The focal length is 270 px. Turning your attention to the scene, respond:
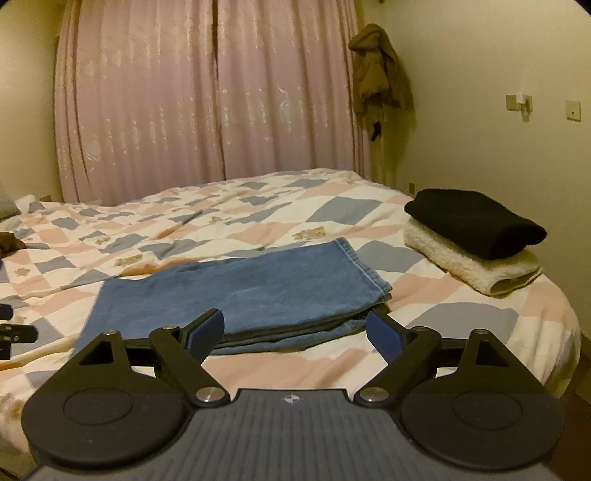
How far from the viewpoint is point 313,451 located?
4.2cm

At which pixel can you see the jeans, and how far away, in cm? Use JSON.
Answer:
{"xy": [240, 292], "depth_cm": 39.8}

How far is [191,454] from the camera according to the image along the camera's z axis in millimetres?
38

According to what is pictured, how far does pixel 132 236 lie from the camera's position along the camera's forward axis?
770mm

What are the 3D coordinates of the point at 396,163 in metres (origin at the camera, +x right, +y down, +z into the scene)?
(0.786, -0.712, 2.016)

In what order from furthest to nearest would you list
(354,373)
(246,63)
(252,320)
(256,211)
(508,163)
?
1. (246,63)
2. (508,163)
3. (256,211)
4. (252,320)
5. (354,373)

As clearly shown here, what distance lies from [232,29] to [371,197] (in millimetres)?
1810

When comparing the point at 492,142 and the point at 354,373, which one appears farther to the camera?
the point at 492,142

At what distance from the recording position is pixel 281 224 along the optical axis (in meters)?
0.74

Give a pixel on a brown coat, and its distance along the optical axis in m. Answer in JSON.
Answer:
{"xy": [377, 70], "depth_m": 1.534}

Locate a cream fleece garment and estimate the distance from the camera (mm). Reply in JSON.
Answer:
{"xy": [465, 266], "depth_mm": 379}

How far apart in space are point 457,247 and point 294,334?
1.008 ft

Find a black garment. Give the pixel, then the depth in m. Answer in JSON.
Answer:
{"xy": [477, 222], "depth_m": 0.384}

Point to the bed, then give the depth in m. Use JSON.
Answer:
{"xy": [480, 322], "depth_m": 0.279}

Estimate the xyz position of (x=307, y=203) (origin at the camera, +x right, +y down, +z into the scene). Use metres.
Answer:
(0.030, -0.149, 0.814)

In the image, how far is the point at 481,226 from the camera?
0.37m

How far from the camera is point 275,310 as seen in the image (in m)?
0.34

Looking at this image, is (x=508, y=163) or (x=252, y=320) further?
(x=508, y=163)

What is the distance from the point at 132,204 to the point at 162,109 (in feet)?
3.08

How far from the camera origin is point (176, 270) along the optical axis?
1.521 feet

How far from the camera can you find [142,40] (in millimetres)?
1410

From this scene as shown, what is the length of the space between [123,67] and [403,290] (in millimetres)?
2357
